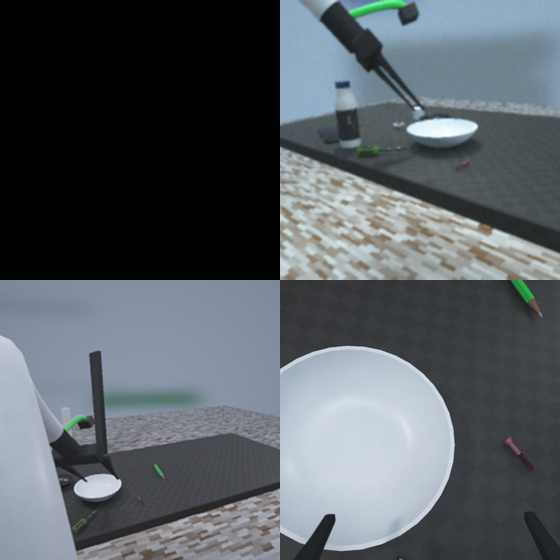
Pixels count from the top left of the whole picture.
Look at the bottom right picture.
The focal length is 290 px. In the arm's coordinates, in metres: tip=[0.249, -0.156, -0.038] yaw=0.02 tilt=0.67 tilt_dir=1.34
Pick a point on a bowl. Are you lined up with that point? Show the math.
Bowl: at (346, 447)
Spot straight below the gripper: (415, 515)
Error right in the image ~ -0.051 m
Error up in the image ~ 0.053 m
Image right, in the arm's axes = (cos(yaw), sin(yaw)) = (cos(0.02), sin(0.02)) = (1.000, 0.020)
Image up, in the arm's axes = (-sin(yaw), cos(yaw)) = (-0.020, 1.000)
Move = error right * image right + error up * image up = -0.051 * (1.000, 0.020) + 0.053 * (-0.020, 1.000) = (-0.052, 0.052) m
Target = tip + move = (0.249, -0.156) + (-0.052, 0.052) = (0.197, -0.104) m
Distance to move = sqrt((-0.052)**2 + 0.052**2) = 0.074 m
Lined up (within 0.02 m)? 0.074 >= 0.02, so no
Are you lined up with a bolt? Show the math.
Bolt: at (518, 453)
Spot straight below the gripper: (415, 515)
Error right in the image ~ 0.094 m
Error up in the image ~ 0.050 m
Image right, in the arm's axes = (cos(yaw), sin(yaw)) = (cos(0.02), sin(0.02)) = (1.000, 0.020)
Image up, in the arm's axes = (-sin(yaw), cos(yaw)) = (-0.020, 1.000)
Move = error right * image right + error up * image up = 0.094 * (1.000, 0.020) + 0.050 * (-0.020, 1.000) = (0.093, 0.052) m
Target = tip + move = (0.249, -0.156) + (0.093, 0.052) = (0.342, -0.104) m
Distance to move = sqrt(0.093**2 + 0.052**2) = 0.107 m
Lined up (within 0.02 m)? 0.107 >= 0.02, so no
